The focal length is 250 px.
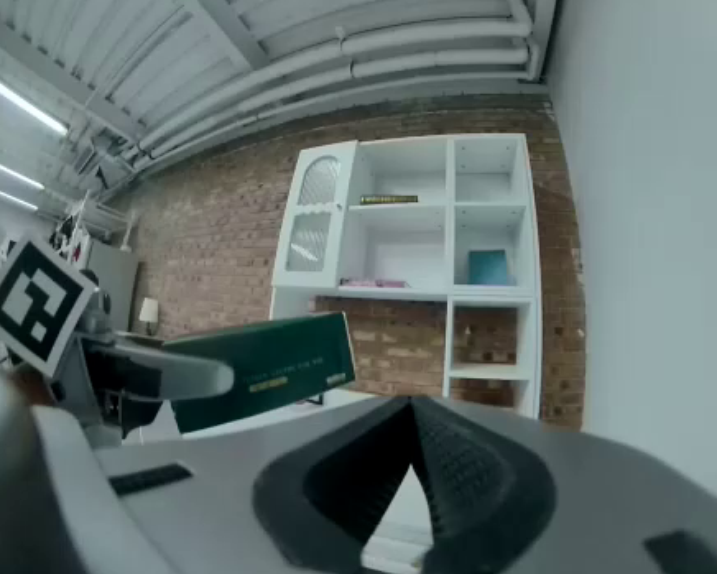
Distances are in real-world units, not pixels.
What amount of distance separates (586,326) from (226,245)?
214.7 cm

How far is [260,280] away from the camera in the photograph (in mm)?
1492

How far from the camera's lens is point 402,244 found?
111.3cm

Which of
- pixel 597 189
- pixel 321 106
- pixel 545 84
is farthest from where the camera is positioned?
pixel 321 106

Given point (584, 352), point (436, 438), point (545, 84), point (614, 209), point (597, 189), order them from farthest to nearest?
1. point (545, 84)
2. point (584, 352)
3. point (597, 189)
4. point (614, 209)
5. point (436, 438)

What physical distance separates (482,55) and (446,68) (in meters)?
0.281

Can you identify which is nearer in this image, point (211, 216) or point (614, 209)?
point (614, 209)

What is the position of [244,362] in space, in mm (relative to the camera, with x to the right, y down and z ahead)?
(-93, 61, 196)

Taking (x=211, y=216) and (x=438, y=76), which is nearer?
(x=438, y=76)

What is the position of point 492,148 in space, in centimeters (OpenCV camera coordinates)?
(53.7, -57.6, 83.8)

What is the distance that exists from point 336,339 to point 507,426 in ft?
0.590

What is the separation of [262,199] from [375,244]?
3.133 feet

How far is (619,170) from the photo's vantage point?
1.703 ft

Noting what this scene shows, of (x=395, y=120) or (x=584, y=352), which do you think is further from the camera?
(x=395, y=120)

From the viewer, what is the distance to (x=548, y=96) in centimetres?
98.3

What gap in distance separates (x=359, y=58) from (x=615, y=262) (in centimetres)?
182.3

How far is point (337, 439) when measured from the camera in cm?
7.2

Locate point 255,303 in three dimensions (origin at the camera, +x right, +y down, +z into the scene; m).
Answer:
(-0.615, 0.100, 1.478)

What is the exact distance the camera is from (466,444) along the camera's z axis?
66 mm

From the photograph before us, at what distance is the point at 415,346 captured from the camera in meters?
1.082

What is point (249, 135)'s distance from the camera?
6.199ft

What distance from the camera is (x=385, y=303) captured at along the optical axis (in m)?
1.168

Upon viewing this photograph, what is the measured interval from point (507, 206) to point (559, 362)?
0.705 m
